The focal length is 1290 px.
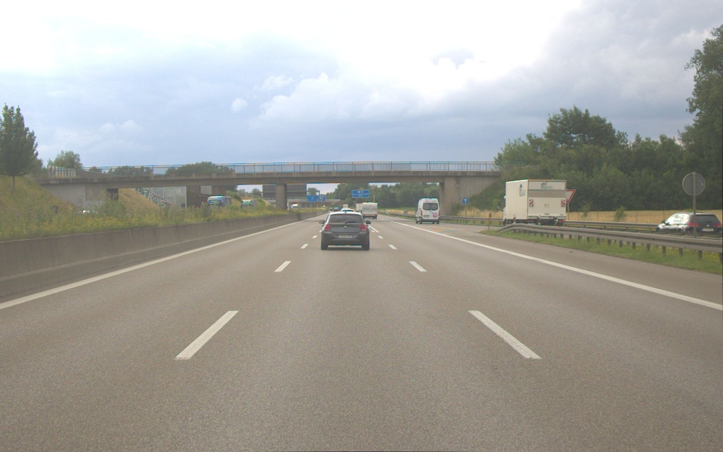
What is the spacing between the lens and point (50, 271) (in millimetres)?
25046

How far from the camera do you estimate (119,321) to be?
17475 mm

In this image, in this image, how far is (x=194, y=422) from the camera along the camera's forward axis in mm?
9318

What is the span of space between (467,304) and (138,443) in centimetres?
1272

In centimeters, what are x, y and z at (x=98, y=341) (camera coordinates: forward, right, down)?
(1501, -303, 138)

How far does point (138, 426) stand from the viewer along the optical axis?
9.10 meters

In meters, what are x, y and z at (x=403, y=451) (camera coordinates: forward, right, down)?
(8.16, 0.28, 1.44)

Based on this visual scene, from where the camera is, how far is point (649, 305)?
20.6 metres

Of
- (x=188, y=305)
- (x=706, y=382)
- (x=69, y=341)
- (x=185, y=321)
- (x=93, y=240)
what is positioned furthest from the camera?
(x=93, y=240)

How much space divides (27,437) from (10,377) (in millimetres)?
3264

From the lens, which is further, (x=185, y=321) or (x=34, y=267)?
(x=34, y=267)

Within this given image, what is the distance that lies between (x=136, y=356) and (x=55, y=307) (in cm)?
718

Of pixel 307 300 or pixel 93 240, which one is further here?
pixel 93 240

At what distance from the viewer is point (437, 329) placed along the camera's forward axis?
1655 cm

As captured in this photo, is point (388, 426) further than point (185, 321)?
No

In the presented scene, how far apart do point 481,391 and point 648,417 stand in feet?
5.60

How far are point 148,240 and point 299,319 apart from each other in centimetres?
1998

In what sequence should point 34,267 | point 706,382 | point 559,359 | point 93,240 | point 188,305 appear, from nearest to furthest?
point 706,382 → point 559,359 → point 188,305 → point 34,267 → point 93,240

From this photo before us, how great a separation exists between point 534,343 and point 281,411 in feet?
18.4

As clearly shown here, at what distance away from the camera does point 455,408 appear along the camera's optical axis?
9977 millimetres

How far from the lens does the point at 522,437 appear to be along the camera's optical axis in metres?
8.74

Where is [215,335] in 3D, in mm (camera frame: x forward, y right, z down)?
(15440, -1716, 1351)

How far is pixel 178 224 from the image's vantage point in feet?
148
